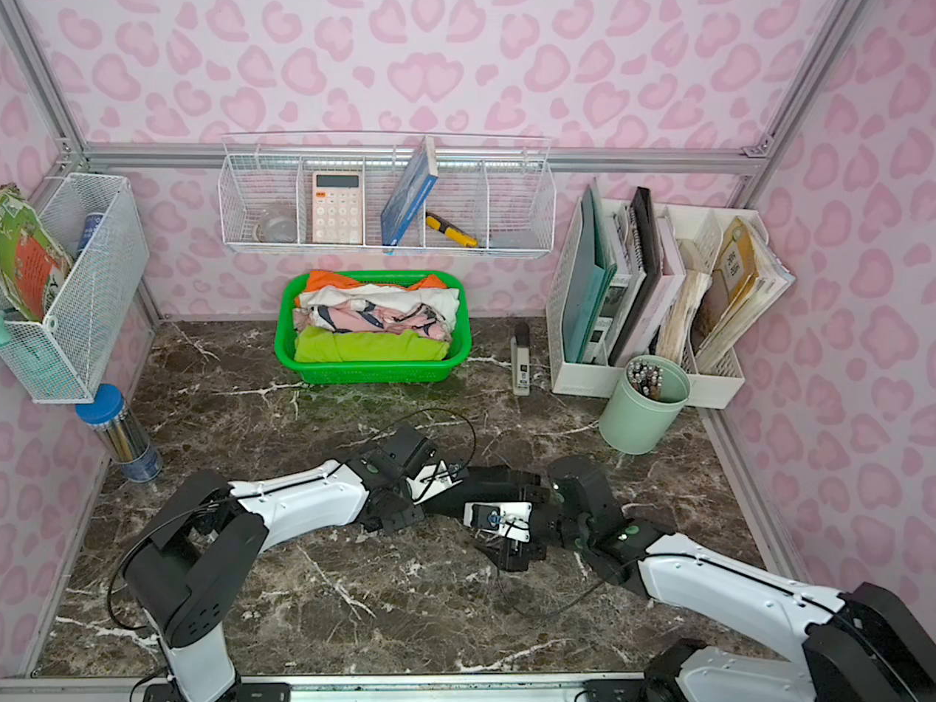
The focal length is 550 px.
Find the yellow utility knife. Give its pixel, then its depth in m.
(435, 222), 0.999 m
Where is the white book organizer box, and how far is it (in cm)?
(630, 280), 93.9 cm
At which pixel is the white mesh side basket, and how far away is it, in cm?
(62, 356), 74.5 cm
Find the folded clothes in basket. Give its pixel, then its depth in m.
(339, 317), 1.072 m
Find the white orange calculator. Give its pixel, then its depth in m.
(337, 196), 0.964 m
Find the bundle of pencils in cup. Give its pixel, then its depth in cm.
(646, 377), 90.3 cm
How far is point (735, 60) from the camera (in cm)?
87.2
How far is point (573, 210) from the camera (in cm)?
106.2
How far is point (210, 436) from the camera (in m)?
1.04
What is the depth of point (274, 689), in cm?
76.5
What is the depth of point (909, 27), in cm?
73.2
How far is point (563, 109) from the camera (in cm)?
93.2
